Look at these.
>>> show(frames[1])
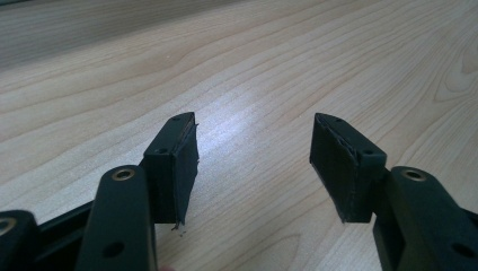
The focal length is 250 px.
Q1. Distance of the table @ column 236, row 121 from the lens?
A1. The table @ column 236, row 121 sits about 148 millimeters away.

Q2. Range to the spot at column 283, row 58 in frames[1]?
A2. About 182 millimeters.

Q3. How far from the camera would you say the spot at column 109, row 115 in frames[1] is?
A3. The camera is 129 millimeters from the spot at column 109, row 115 in frames[1].

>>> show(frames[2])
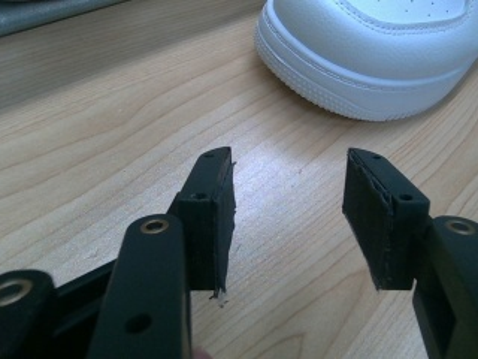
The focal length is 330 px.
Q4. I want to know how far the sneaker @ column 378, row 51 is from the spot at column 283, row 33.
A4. That's roughly 49 millimeters.

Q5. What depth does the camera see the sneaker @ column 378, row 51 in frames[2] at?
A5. Close to 157 millimeters.

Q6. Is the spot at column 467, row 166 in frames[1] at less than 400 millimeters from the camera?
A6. Yes

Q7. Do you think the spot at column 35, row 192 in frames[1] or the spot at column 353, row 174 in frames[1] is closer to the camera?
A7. The spot at column 353, row 174 in frames[1], by the look of it.

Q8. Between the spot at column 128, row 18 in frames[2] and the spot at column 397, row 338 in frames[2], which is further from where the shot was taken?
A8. The spot at column 128, row 18 in frames[2] is further.

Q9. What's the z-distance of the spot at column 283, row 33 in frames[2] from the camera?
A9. Depth: 163 millimeters.

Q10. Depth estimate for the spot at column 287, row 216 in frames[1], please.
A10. 131 millimeters or so.

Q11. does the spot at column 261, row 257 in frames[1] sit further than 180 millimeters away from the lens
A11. No

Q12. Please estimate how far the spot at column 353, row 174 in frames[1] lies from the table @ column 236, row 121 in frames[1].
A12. ~83 millimeters

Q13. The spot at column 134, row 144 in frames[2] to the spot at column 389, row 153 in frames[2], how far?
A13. About 133 millimeters, straight-line.

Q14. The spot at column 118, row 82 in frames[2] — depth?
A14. The depth is 170 millimeters.

